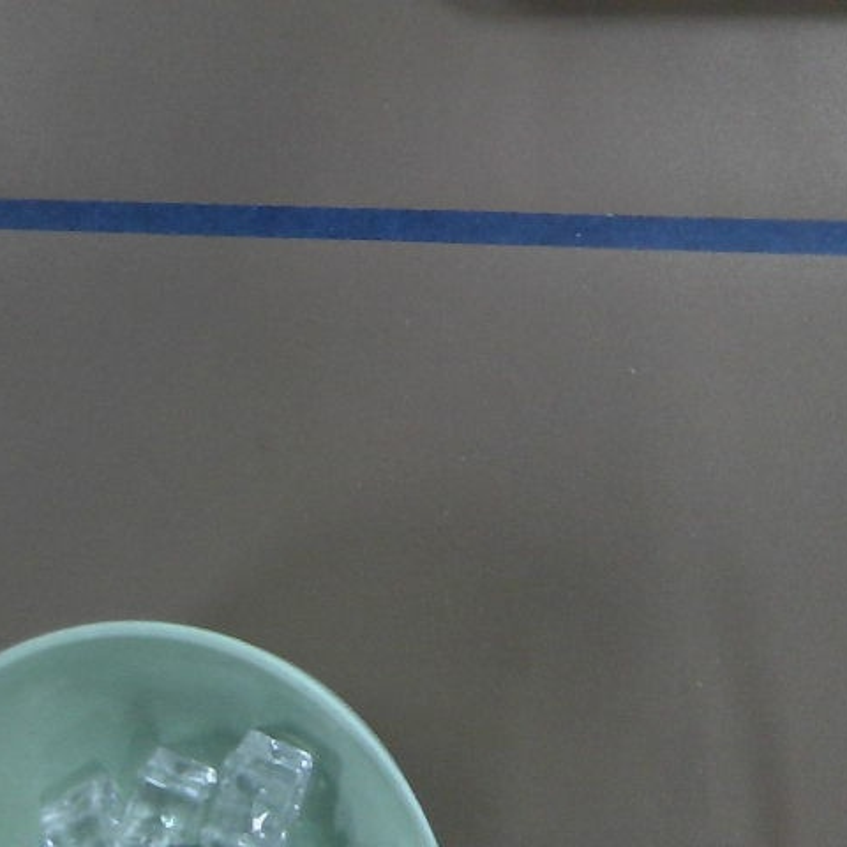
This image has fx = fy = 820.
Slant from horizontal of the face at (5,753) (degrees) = 52
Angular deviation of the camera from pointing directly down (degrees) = 9
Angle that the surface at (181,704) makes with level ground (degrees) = 32
